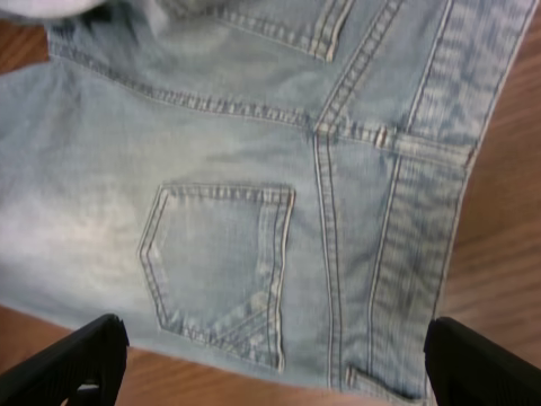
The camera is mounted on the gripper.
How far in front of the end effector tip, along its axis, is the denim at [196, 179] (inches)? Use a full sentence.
The approach-axis offset between the TCP and the denim at [196, 179] is 7.4in.

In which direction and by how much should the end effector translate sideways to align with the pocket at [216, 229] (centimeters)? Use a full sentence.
The horizontal offset in the image from the tool tip to the pocket at [216, 229] is 4.5cm to the left.

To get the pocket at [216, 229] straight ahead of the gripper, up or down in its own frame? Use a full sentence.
To aim directly at the pocket at [216, 229], the end effector must shift, in its own frame, down.

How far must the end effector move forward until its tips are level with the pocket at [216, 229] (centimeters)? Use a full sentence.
Along the gripper's pointing direction, the pocket at [216, 229] lies ahead of the fingertips by 17.3cm.

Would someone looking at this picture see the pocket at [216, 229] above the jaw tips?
Yes.

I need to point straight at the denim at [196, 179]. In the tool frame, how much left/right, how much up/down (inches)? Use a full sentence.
To line the gripper up with the denim at [196, 179] in its own frame, it should move 2.4in to the left and 1.2in down.

